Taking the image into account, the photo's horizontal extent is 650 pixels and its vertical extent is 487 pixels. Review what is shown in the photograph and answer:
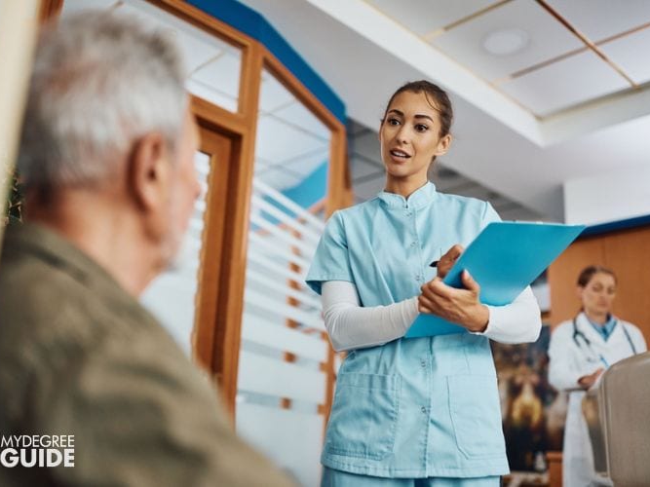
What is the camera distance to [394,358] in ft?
4.23

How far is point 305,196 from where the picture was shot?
4967mm

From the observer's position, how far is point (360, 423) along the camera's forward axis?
1.27m

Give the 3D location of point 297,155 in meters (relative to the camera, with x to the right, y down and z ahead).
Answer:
(-0.21, -0.66, 4.94)

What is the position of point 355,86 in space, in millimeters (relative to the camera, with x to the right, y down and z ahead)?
(198, -1031, 4299)

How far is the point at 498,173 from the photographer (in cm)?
543

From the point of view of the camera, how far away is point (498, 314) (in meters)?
1.22

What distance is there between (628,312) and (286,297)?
2.56 meters

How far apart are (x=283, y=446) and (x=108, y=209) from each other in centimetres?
318

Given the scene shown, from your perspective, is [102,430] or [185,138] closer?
[102,430]

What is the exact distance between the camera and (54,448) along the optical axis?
427 millimetres

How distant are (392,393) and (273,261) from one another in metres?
2.48

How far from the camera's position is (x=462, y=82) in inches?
170

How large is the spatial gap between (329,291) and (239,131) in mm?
2211

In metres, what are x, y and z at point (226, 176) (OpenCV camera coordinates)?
(-0.52, -0.35, 3.43)

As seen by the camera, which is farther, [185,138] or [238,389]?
[238,389]

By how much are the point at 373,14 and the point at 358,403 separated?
301 cm

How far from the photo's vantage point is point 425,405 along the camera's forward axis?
4.11 ft

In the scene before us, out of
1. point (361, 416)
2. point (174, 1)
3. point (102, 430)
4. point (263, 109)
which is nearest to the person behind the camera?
point (102, 430)

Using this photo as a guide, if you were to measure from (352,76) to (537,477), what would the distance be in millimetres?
5522

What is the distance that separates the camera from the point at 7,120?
397 mm

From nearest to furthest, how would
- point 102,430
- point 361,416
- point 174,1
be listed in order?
point 102,430, point 361,416, point 174,1

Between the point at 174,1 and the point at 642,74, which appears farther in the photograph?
the point at 642,74
